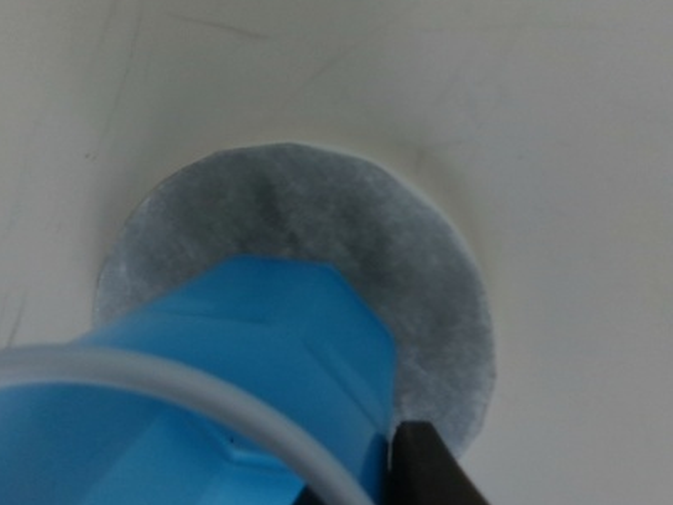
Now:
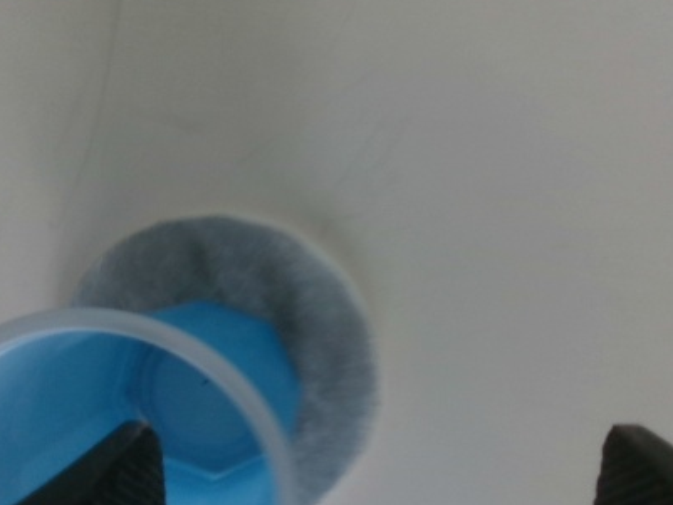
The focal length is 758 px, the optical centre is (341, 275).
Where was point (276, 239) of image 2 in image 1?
[363, 170]
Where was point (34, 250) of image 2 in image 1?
[67, 187]
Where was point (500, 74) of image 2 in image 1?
out of view
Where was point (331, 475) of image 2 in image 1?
hidden
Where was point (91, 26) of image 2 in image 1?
out of view
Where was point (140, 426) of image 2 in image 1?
on the gripper
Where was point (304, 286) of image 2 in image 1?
[399, 229]
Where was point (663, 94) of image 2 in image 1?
out of view
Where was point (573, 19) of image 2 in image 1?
out of view
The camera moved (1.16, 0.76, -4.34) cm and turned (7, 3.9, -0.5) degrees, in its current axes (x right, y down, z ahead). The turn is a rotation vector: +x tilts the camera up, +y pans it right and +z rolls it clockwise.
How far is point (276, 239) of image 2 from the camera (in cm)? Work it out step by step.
In image 1: (363, 170)
Lens distortion: small
With the camera's turn undone = (363, 170) rotated by (-7, -3.9, 0.5) degrees = (312, 263)
Shift in x = 312 - 276 = 36 px
Pixels from centre = 312 - 341 = -29 px
Depth = (focal length × move right - pixels from centre × move ahead) / shift = (758 × 1.16 - (-29) × (-4.34)) / 36 = (879.28 - 125.86) / 36 = 753.42 / 36 = 20.9 cm
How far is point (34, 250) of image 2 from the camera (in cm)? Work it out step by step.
In image 1: (67, 187)
Lens distortion: small
With the camera's turn undone = (67, 187) rotated by (-7, -3.9, 0.5) degrees = (10, 276)
Shift in y = 276 - 250 = 26 px
Pixels from centre = 276 - 275 = 1 px
Depth = (focal length × move down - pixels from centre × move ahead) / shift = (758 × 0.76 - 1 × (-4.34)) / 26 = (576.08 - (-4.34)) / 26 = 580.42 / 26 = 22.3 cm
